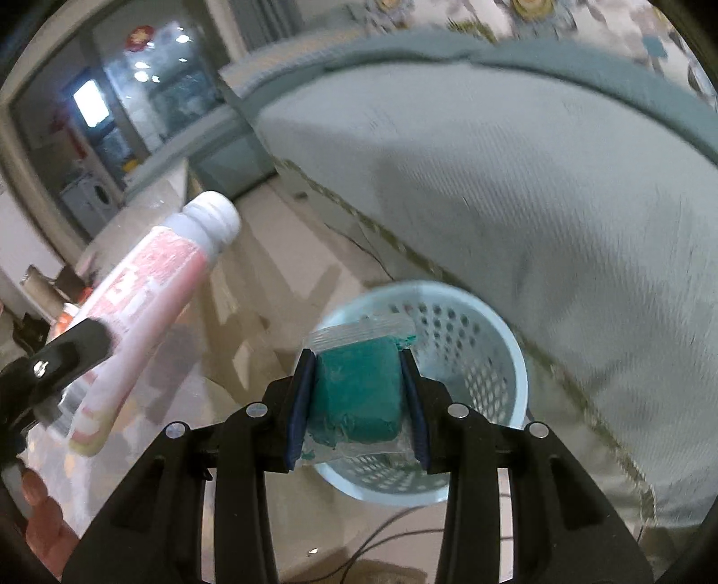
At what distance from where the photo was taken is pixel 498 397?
28.6 cm

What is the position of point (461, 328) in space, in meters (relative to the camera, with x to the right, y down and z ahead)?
(0.141, 0.050, 0.361)

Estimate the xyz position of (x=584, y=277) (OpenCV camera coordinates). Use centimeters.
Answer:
(19.8, -1.3, 18.3)

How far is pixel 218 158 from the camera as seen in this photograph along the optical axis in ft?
3.449

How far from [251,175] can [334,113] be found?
940mm

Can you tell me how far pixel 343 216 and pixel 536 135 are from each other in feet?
1.711

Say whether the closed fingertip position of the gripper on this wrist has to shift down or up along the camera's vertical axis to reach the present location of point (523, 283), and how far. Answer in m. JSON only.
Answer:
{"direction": "up", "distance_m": 0.047}

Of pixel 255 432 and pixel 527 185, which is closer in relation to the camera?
pixel 255 432

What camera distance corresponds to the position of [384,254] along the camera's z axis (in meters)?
0.595

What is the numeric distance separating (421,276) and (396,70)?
1.737 ft

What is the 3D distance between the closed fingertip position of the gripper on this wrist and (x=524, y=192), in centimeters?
21.2

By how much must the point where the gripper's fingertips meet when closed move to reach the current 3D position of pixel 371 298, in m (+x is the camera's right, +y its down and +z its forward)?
(0.016, -0.028, 0.243)

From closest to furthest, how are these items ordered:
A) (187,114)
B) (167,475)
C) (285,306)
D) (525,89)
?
(167,475) < (525,89) < (285,306) < (187,114)

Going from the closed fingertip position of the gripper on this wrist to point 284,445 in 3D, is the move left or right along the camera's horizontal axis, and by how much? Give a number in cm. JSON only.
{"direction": "left", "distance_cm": 2.3}

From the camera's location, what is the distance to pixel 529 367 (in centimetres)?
34.2

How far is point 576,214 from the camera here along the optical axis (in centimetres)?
17.2

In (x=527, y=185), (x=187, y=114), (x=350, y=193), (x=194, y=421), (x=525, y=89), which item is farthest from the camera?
(x=187, y=114)

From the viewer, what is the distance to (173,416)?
167 mm

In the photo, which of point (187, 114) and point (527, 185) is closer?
point (527, 185)

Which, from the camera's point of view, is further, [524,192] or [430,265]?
[430,265]

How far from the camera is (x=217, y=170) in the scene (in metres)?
1.090

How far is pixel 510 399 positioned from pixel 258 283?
30.97 inches

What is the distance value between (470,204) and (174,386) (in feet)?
1.096

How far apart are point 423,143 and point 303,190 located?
683mm

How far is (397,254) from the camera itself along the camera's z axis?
526 mm

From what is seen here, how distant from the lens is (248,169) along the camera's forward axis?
118.2cm

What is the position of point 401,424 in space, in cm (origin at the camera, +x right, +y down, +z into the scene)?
(1.5, 4.7, 9.0)
